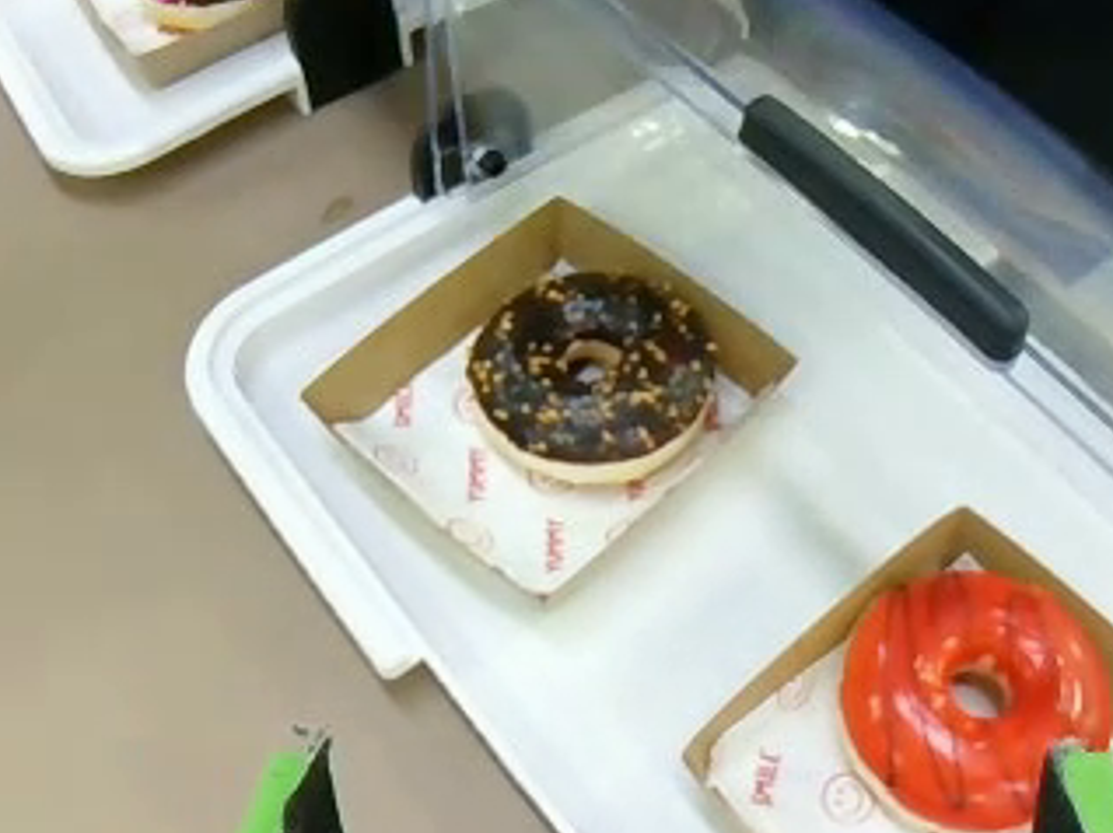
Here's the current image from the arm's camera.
1. Give me the width of the chocolate donut @ (x=596, y=365), please. Give it in inches. A rough figure will do. Reply in plain English.
The chocolate donut @ (x=596, y=365) measures 4 in across.
2. Depth-wise, the chocolate donut @ (x=596, y=365) or the red-glazed donut @ (x=960, y=768): which comes first? Reply in plain English.
Comparing the chocolate donut @ (x=596, y=365) and the red-glazed donut @ (x=960, y=768), the smaller distance from the camera belongs to the red-glazed donut.
